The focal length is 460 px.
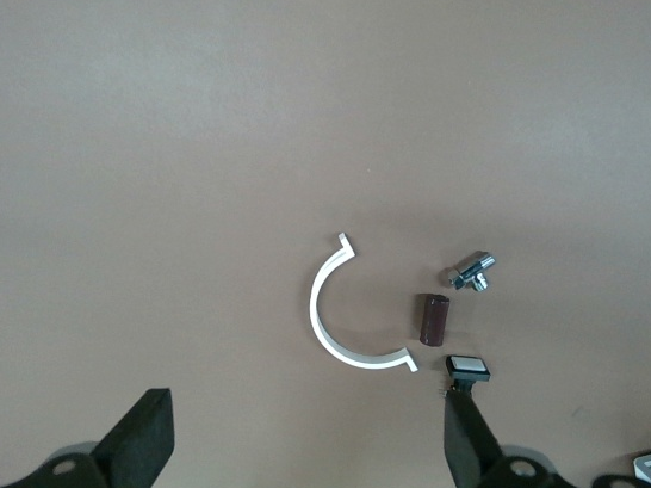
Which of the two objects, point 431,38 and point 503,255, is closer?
point 431,38

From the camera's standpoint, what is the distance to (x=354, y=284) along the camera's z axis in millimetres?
587

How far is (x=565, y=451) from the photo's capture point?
25.19 inches

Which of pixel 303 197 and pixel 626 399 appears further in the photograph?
pixel 626 399

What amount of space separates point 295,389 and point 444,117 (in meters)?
0.396

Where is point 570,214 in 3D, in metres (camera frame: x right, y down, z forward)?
(0.307, -0.037, 0.568)

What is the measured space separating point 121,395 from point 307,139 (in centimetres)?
41.7

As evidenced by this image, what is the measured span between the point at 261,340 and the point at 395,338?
17.4 centimetres

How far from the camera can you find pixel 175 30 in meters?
0.523

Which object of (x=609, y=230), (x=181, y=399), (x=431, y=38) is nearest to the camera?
(x=431, y=38)

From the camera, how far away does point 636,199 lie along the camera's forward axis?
0.564m

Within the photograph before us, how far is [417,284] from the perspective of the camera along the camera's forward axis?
587 mm

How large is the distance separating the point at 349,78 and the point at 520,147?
0.726ft

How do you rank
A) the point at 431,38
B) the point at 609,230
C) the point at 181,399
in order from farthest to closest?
the point at 181,399 → the point at 609,230 → the point at 431,38

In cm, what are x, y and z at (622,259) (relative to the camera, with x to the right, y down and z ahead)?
(38.3, 2.0, 58.0)

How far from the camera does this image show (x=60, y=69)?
0.531 metres

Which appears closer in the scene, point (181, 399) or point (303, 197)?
point (303, 197)

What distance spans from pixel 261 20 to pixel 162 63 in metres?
0.123

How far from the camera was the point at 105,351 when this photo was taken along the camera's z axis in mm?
606

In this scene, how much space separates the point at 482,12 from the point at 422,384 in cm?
46.6

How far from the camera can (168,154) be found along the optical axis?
1.811ft

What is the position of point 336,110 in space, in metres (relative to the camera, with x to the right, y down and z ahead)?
(0.013, -0.157, 0.541)

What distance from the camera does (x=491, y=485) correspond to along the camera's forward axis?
0.102 meters
